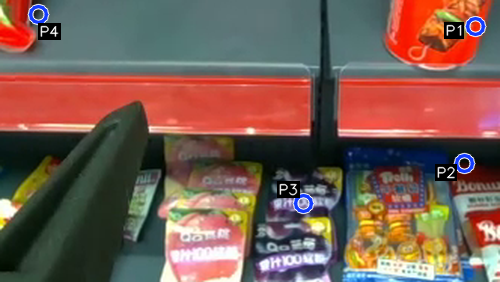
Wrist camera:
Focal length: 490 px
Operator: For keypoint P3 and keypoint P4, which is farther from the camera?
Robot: keypoint P3
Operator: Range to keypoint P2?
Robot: 76.2 centimetres
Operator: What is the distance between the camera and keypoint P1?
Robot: 29.7 centimetres
